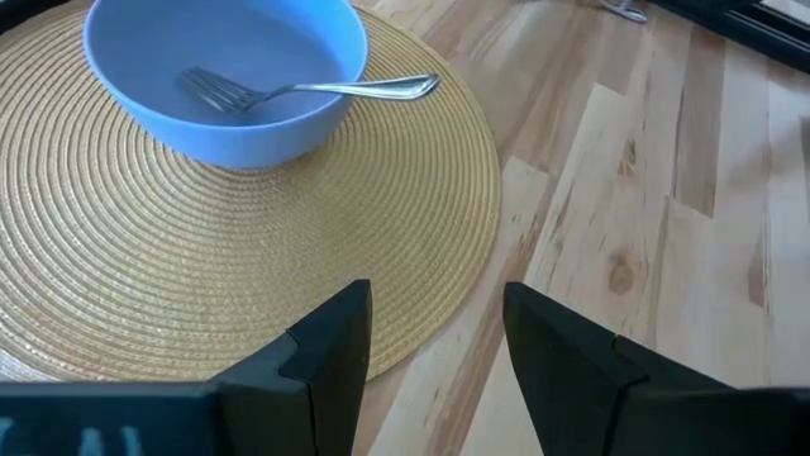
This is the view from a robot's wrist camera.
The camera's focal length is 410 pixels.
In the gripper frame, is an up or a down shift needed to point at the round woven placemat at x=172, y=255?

You'd move down.

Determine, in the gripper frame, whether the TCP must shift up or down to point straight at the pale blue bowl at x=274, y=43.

You'd move up.

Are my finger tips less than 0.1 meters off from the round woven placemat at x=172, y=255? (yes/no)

no

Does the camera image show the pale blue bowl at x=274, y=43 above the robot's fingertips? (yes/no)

Yes.

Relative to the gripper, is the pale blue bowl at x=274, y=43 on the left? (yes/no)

yes

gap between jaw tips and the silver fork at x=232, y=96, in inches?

About 9.8 inches straight-line.

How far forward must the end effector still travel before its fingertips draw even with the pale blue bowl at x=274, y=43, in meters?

Approximately 0.230 meters.

